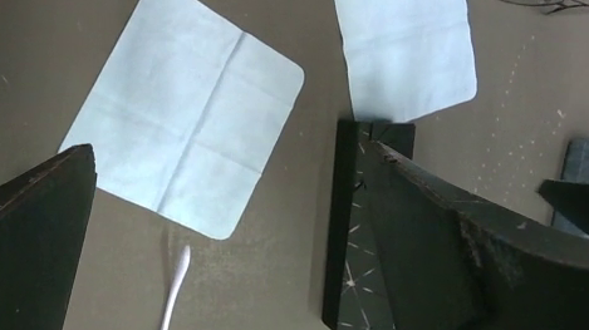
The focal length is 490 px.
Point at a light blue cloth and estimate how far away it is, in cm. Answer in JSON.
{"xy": [185, 112], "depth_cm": 33.3}
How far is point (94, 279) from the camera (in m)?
0.312
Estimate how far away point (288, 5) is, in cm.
36.3
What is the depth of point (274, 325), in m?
0.366
